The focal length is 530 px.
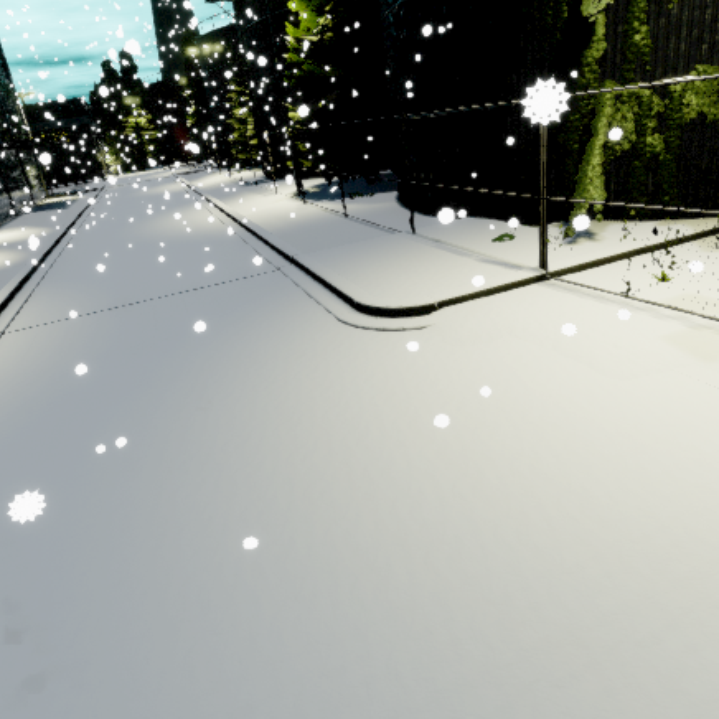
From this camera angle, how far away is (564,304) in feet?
28.3

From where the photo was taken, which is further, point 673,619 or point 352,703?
point 673,619

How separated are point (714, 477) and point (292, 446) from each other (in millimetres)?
4012

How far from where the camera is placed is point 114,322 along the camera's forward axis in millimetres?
11065

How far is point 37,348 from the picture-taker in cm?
1014

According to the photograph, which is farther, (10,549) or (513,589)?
(10,549)

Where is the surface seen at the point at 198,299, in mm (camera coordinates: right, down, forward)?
(-3741, -1417, 11833)

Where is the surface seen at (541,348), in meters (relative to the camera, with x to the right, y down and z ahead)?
(2.49, -0.18, 7.58)

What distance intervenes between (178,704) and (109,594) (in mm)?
1290

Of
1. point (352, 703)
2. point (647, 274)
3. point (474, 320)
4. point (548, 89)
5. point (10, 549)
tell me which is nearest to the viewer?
point (548, 89)

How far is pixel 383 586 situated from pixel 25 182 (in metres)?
51.2

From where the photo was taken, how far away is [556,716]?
3328mm

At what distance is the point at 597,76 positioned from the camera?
11.1m

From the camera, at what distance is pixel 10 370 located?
926 cm

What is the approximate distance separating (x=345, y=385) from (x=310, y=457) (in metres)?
1.62

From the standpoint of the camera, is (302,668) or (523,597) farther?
(523,597)

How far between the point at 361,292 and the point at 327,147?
15468mm

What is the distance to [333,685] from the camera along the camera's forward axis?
358cm

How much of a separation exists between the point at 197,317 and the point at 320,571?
24.4ft

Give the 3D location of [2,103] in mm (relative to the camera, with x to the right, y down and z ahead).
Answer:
(-29814, -21424, 40145)

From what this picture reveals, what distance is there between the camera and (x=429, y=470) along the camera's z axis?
5.44m

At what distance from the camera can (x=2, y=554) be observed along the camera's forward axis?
4.95 meters

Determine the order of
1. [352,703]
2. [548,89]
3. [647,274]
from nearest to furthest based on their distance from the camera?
[548,89], [352,703], [647,274]
